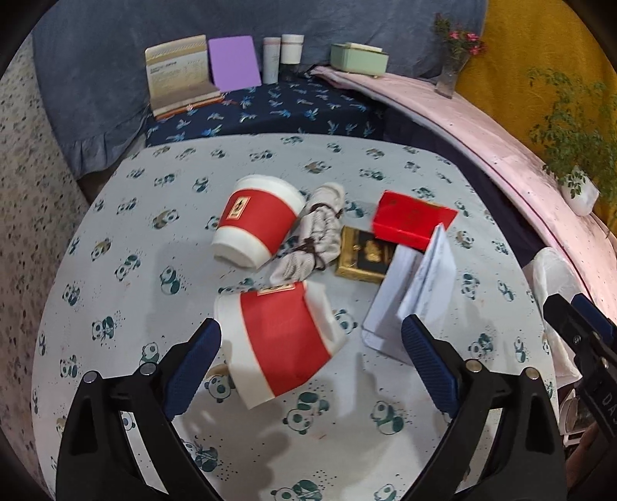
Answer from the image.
- closer: the white booklet seen at (418, 289) or the gold box seen at (364, 254): The white booklet
- estimated 3D distance, the tabletop seen at (127, 305) to point (364, 120): 0.767 m
- the red carton seen at (413, 219) or the tabletop seen at (127, 305) farther away: The red carton
- point (364, 120) vs point (267, 182) closest: Point (267, 182)
- depth to point (486, 247): 0.268 m
- distance to point (247, 80) minus distance to point (239, 416): 0.497 m
- d(the white booklet seen at (418, 289), the red carton seen at (413, 219)): 0.116 m
